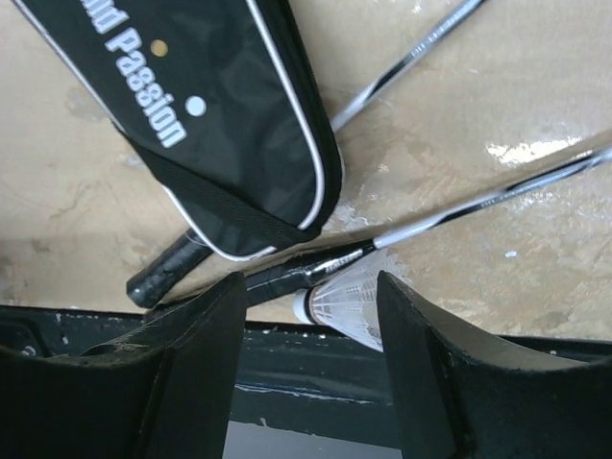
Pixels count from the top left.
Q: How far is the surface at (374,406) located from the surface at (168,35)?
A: 297 millimetres
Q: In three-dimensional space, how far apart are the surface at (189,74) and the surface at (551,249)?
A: 229 millimetres
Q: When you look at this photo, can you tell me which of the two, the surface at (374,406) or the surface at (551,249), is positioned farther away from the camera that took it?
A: the surface at (374,406)
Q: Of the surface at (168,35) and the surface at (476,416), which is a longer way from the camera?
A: the surface at (168,35)
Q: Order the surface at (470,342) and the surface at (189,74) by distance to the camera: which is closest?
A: the surface at (470,342)
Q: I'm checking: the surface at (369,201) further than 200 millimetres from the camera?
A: yes
